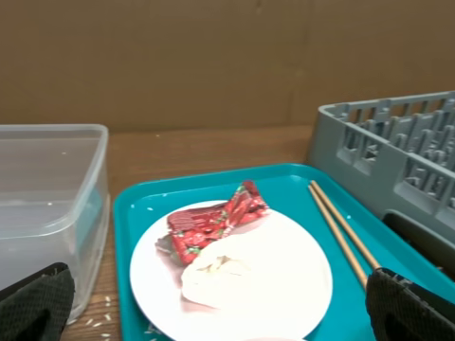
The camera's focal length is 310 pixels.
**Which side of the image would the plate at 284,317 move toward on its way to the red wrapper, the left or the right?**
left

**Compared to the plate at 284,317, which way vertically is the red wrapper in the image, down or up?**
up

